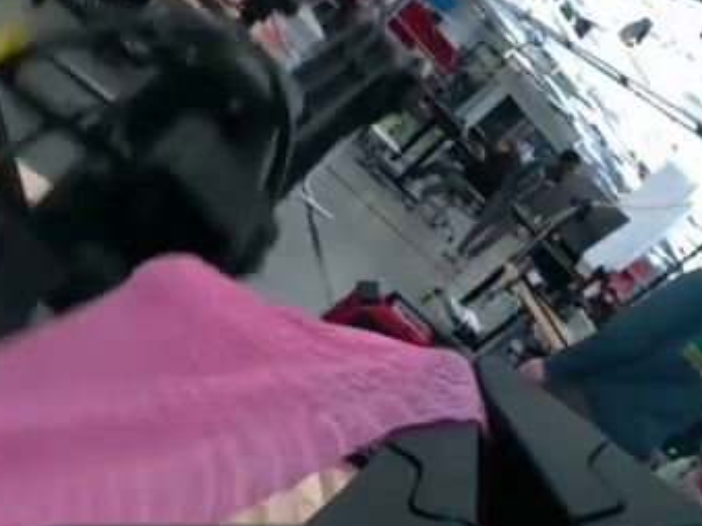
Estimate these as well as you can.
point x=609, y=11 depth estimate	505.6 cm
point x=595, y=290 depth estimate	407.2 cm
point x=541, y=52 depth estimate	525.9 cm
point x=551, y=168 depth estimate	486.4 cm
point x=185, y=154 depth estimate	24.6 cm
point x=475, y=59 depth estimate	536.9 cm
